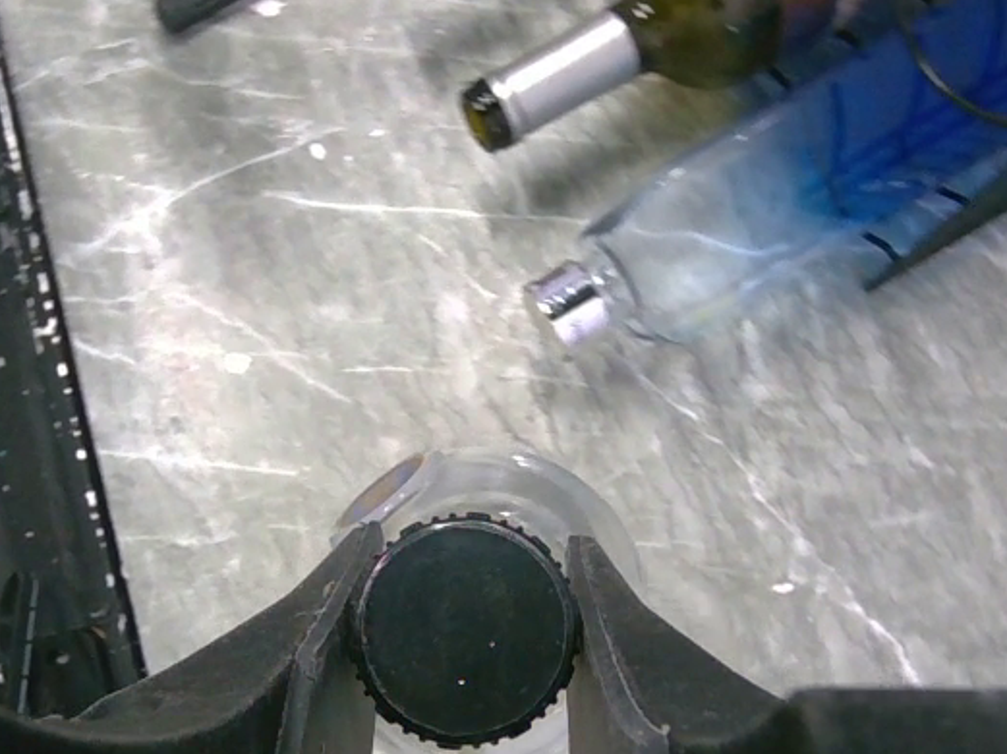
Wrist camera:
**Please state whether the black cap at [466, 608] is down or up from the wine bottle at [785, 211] in the image frame.
(A) up
(B) down**
B

**Does the black cap at [466, 608] span less than 13 mm in width?
(A) No
(B) Yes**
A

**The black cap at [466, 608] stays where it is. Does the wine bottle need to be moved left or right to reach it?
(A) right
(B) left**
B

**Moving the wine bottle so it sits at the black cap at [466, 608]: farther from the camera, or closer to the camera?
(A) farther
(B) closer**
B

